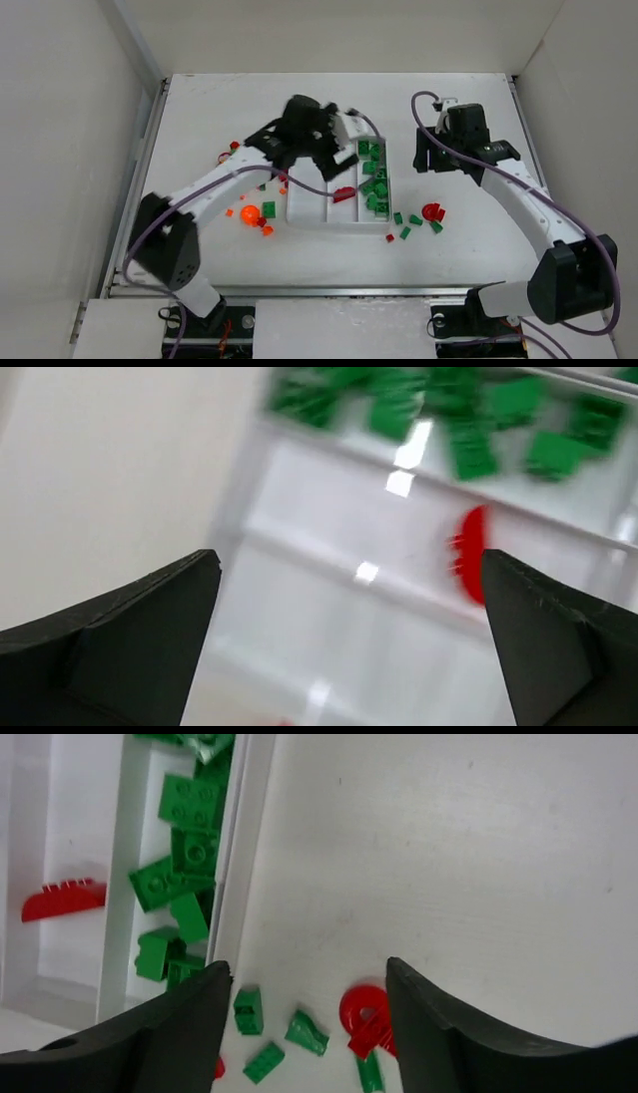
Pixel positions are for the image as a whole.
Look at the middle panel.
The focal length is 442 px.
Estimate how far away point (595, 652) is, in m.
0.076
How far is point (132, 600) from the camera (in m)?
0.098
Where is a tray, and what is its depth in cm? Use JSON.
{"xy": [338, 516], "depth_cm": 32.8}
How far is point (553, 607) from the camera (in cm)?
9.2
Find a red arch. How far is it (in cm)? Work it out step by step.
Position in the image: (471, 555)
Edges: (466, 593), (470, 510)
Span in pixels = √((470 - 466)² + (593 - 510)²) = 83 px
Physical span ≈ 5.1 cm
Depth = focal length · physical span / span in pixels = 442 · 5.1 / 83 = 27.2 cm
